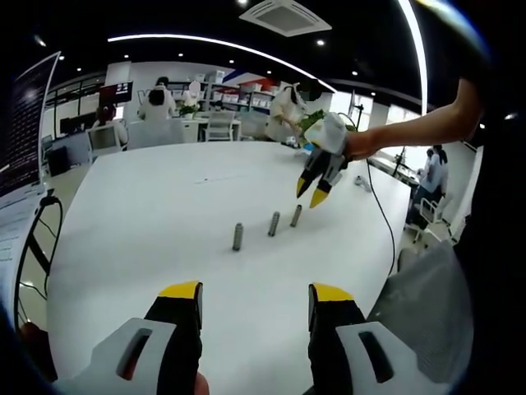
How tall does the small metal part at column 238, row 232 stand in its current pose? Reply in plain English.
I'd say 5.6 cm.
